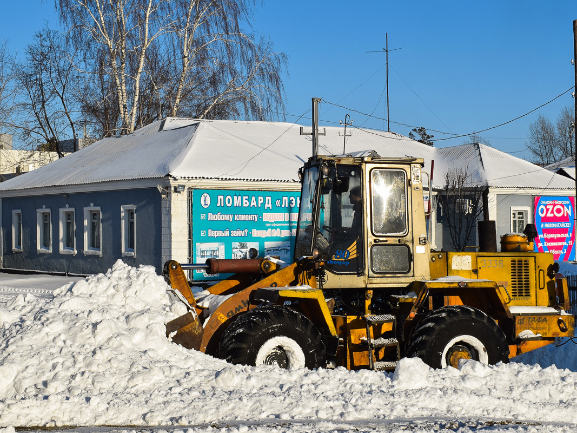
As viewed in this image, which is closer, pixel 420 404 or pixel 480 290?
pixel 420 404

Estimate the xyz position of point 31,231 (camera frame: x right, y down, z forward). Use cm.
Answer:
(-985, 59, 2473)

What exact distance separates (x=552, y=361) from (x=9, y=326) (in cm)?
750

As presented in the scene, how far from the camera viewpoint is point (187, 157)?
64.2 ft

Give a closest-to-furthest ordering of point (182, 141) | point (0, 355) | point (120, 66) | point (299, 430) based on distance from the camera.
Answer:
point (299, 430), point (0, 355), point (182, 141), point (120, 66)

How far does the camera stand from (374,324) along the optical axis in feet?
24.5

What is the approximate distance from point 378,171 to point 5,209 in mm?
22643

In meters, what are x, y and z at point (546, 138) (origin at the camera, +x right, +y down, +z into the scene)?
(28.44, -8.62, 70.06)

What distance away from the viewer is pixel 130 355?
6.38 metres

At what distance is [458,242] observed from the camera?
23592mm

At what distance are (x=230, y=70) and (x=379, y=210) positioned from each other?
2508cm

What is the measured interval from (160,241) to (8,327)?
474 inches

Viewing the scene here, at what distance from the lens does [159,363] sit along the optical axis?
6.33 meters

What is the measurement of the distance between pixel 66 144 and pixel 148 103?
2199 centimetres

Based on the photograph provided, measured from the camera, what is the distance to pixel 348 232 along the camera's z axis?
7570 mm

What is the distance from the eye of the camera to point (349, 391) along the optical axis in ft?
20.0

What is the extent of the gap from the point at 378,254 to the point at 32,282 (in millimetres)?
16128

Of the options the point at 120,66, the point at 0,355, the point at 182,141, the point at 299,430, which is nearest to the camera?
the point at 299,430

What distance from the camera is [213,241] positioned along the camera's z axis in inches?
751

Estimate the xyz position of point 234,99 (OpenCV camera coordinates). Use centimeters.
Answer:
(-268, -578, 3179)

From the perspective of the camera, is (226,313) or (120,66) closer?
(226,313)

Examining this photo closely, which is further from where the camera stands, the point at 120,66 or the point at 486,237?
the point at 120,66

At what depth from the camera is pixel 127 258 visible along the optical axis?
2028 centimetres
